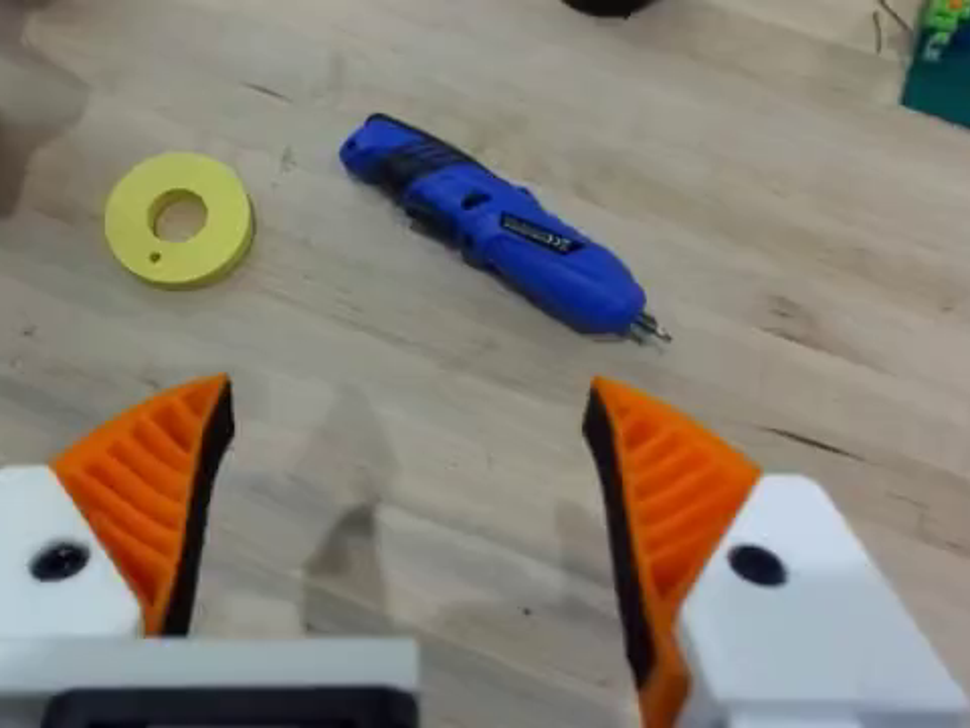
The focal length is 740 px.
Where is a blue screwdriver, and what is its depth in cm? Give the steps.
Pixel: (481, 213)
Edges: (364, 126), (646, 337)
Size in pixels = sqrt((646 - 364)^2 + (337 - 126)^2) = 352 px
Actual size ≈ 21.3 cm
Depth = focal length * actual size / size in pixels = 740 * 21.3 / 352 = 44.8 cm
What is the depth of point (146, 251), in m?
0.45
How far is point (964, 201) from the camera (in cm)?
47.4
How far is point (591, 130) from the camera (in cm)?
48.9
